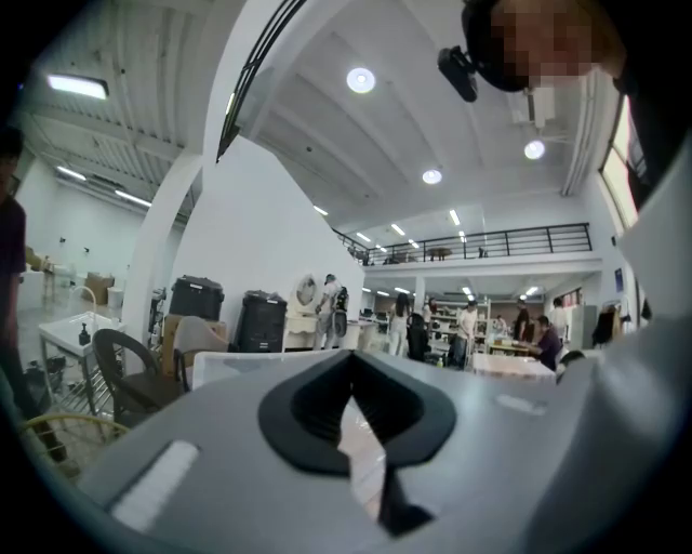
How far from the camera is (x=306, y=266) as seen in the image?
3.211 metres

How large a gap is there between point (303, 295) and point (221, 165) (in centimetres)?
279.3

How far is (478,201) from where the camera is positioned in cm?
568.9

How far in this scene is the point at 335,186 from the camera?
23.018ft

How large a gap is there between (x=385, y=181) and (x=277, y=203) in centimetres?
524.5

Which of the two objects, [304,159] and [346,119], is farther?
[304,159]

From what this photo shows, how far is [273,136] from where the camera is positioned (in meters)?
4.637

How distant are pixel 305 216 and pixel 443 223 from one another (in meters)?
7.434

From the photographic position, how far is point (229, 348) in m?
1.117

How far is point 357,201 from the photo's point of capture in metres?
7.833

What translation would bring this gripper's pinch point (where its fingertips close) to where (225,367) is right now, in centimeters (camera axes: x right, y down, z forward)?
(-33.1, 20.4, 22.8)

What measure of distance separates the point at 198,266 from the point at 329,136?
5.547 meters

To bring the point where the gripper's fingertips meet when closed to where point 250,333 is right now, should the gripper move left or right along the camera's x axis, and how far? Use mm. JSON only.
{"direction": "left", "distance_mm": 1169}

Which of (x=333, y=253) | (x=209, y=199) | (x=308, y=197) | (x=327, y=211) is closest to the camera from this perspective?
(x=209, y=199)

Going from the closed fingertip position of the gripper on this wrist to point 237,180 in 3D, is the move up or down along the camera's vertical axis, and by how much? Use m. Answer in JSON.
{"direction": "up", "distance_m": 1.579}

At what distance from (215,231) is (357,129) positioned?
16.792ft

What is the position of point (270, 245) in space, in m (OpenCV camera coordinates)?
(-1.328, -0.450, 2.678)

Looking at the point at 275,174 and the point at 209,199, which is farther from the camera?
the point at 275,174

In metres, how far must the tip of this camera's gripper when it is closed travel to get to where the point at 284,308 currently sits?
2.163

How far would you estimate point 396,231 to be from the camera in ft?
30.442

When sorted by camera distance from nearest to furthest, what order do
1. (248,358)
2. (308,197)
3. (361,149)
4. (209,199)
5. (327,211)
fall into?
1. (248,358)
2. (209,199)
3. (361,149)
4. (308,197)
5. (327,211)

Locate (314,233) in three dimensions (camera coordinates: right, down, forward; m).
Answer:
(-0.697, -0.800, 3.373)

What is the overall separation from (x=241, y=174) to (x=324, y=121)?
377.5 centimetres

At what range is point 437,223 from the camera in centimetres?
771.0

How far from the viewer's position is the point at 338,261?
389.0 centimetres

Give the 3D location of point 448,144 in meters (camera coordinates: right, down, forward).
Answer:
(3.274, -4.098, 3.987)
